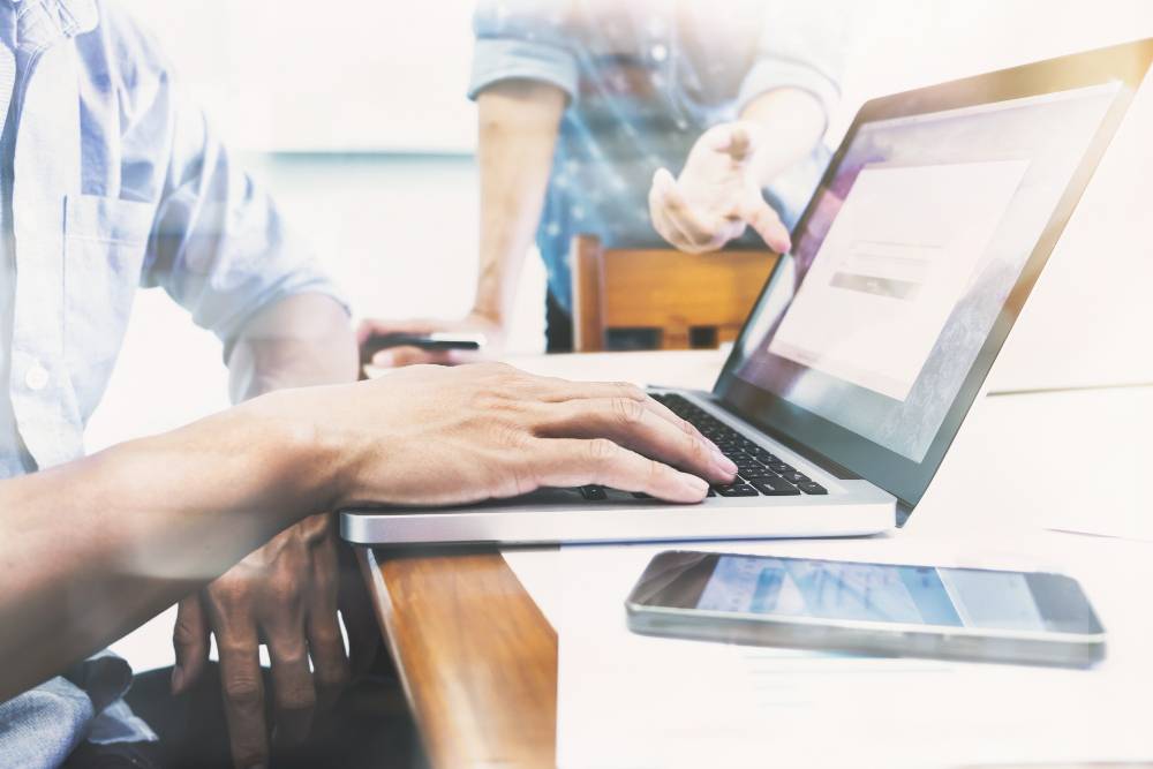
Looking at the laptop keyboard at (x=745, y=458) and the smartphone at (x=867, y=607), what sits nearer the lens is the smartphone.
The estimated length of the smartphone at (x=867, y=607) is 14.6 centimetres.
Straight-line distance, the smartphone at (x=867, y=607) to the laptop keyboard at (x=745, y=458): 13.9 centimetres.
